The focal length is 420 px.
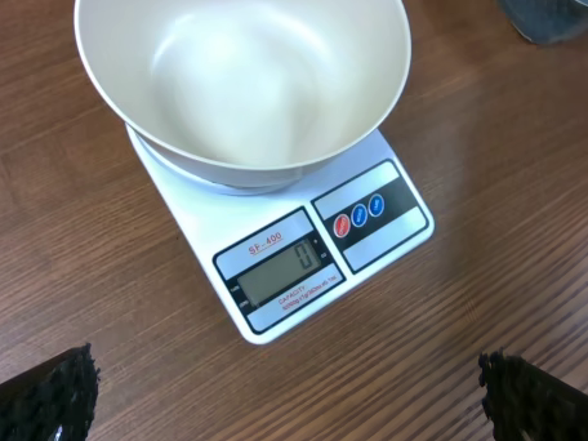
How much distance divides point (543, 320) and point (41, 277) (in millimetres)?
341

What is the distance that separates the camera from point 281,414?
255mm

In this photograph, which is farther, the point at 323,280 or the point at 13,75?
the point at 13,75

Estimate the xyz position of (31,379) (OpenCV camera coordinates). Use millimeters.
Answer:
(-47, 29, 75)

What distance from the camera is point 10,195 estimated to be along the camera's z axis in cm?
26.9

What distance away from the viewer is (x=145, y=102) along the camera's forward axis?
0.789 feet

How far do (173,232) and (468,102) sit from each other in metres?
0.257

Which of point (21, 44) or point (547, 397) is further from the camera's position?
point (21, 44)

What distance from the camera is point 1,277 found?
0.834 feet

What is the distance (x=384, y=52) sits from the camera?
0.768 feet

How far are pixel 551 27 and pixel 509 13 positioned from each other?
0.038 metres

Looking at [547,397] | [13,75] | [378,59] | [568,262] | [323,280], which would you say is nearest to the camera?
[547,397]

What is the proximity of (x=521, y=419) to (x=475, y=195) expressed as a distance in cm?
26.1

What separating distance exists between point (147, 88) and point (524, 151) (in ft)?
0.952

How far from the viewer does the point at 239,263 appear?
0.256m

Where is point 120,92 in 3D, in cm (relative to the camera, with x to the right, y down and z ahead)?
(-8.7, -6.4, 21.1)

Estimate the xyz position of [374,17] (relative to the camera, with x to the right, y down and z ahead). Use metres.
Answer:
(0.046, -0.117, 0.241)

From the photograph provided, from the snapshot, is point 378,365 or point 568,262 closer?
point 378,365

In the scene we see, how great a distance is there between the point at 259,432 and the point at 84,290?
0.453ft

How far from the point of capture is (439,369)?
278mm

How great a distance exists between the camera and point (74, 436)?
0.087 m

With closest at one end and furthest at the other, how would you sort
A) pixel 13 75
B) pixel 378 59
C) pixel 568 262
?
pixel 378 59
pixel 13 75
pixel 568 262

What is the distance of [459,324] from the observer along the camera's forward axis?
11.37 inches
